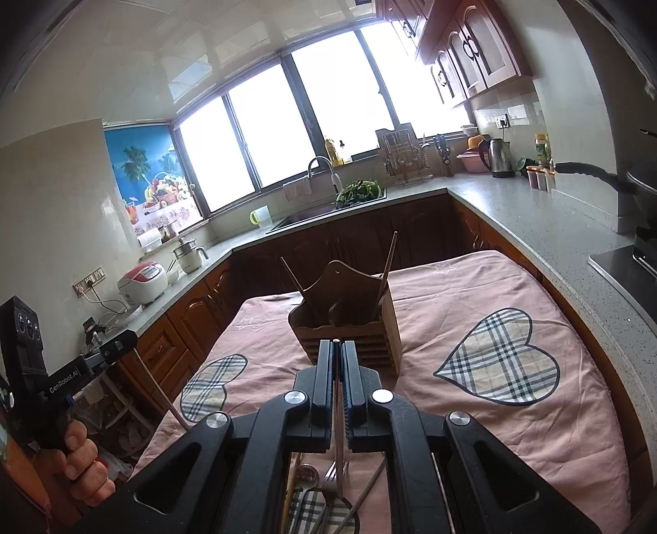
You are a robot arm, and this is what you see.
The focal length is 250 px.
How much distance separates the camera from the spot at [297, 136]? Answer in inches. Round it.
74 in, roughly.
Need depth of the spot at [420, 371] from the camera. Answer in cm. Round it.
About 36 cm.
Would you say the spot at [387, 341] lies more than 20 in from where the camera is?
No
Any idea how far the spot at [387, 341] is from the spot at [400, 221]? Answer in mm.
About 1124 mm, straight-line.
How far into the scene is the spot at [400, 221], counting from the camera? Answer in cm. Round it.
That's 134 cm.
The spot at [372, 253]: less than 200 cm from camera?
Yes
